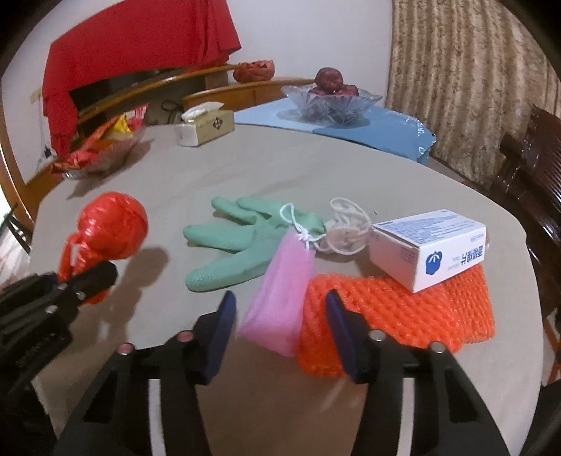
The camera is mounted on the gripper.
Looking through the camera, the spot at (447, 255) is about 4 inches away.
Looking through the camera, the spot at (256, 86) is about 39 inches away.
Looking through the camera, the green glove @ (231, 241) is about 7 inches away.
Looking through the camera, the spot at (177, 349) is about 3 inches away.
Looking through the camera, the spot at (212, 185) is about 11 inches away.
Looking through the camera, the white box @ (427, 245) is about 4 inches away.
